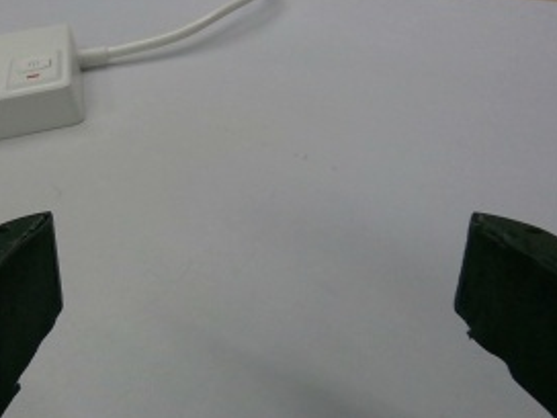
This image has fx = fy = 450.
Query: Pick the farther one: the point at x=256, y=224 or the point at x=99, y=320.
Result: The point at x=256, y=224
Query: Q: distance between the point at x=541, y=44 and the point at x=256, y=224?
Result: 0.232m
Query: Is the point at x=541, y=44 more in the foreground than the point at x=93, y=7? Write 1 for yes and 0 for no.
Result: 1
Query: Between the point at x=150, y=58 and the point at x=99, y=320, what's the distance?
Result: 0.199m
